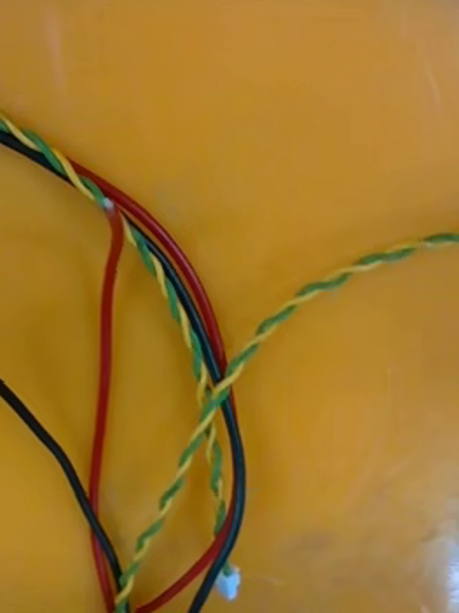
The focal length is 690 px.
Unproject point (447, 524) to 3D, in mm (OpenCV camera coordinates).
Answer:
(41, 42, 132)

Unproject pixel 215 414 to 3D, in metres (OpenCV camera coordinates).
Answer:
(-0.002, 0.019, 0.120)

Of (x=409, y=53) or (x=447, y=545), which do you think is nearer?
(x=409, y=53)

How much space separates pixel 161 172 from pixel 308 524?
7.0cm

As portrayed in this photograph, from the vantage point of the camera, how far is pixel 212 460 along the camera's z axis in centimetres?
12.0

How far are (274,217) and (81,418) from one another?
0.157 feet

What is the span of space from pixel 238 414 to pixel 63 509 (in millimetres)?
37

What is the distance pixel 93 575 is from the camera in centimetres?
12.8

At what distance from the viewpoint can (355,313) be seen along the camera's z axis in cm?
12.0

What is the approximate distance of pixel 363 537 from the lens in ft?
0.431

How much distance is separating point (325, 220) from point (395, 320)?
0.069ft

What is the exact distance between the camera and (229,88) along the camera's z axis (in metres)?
0.109

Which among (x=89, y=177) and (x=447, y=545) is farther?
(x=447, y=545)

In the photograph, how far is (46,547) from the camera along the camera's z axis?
0.413ft

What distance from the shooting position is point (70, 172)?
103 mm

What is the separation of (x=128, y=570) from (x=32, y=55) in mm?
91

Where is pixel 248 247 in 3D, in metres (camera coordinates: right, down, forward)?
(0.003, -0.009, 0.115)

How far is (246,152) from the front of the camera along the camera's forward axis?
0.111 meters

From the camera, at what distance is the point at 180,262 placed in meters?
0.112

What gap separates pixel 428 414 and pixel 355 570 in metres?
0.035
